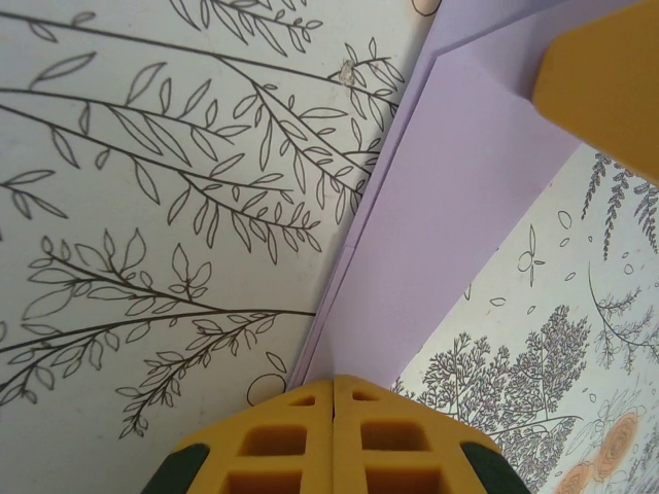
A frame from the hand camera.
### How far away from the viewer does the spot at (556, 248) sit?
About 130 millimetres.

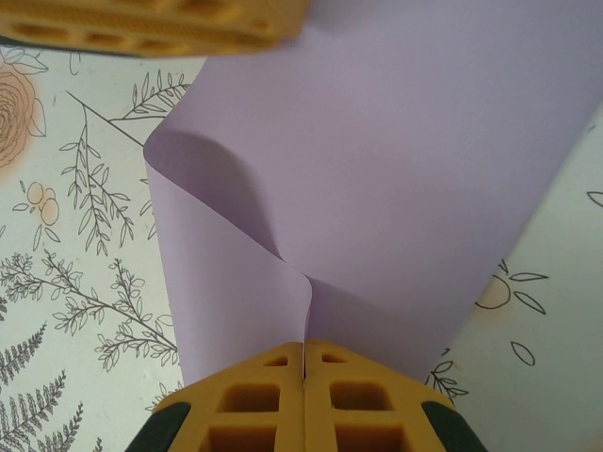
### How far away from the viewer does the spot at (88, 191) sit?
About 126 millimetres.

